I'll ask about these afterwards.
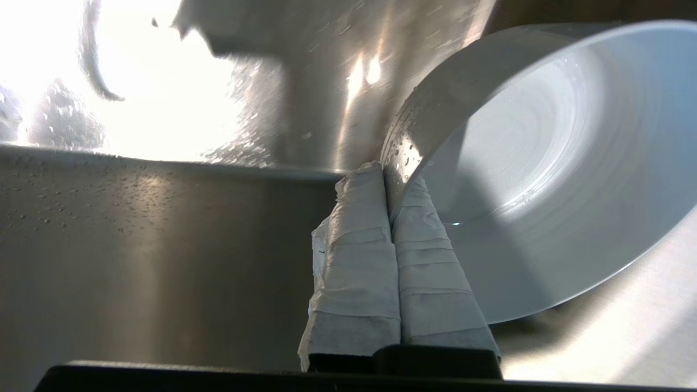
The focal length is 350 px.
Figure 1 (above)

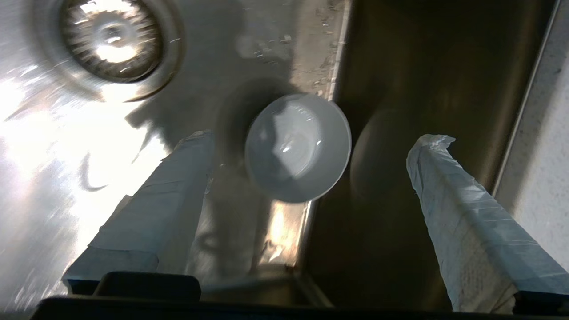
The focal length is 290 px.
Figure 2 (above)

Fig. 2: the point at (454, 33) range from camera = 23.5 cm.
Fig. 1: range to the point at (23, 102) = 24.6 cm.
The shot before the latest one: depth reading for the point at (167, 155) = 30.4 cm.
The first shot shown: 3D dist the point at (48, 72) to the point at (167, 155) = 9.5 cm.
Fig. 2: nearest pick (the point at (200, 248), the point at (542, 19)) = The point at (542, 19).
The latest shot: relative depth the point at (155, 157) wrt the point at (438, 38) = 5.2 cm.
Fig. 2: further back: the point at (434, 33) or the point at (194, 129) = The point at (194, 129).
